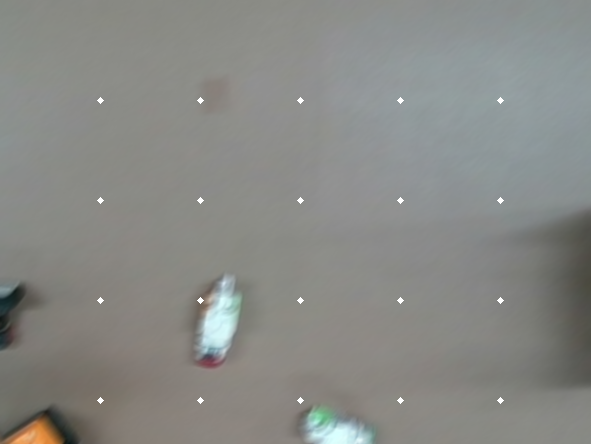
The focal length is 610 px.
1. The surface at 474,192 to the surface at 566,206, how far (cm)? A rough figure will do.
approx. 9 centimeters
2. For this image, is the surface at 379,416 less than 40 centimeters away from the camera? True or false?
false
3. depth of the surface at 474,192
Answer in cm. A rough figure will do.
approx. 61 centimeters
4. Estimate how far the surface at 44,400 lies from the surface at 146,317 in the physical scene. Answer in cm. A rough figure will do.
approx. 13 centimeters
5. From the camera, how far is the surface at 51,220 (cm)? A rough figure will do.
approx. 56 centimeters
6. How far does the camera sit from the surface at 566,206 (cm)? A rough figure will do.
approx. 63 centimeters
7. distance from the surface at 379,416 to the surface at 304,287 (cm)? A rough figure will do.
approx. 16 centimeters
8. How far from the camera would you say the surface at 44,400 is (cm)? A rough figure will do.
approx. 57 centimeters
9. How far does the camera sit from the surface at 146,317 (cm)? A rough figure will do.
approx. 58 centimeters
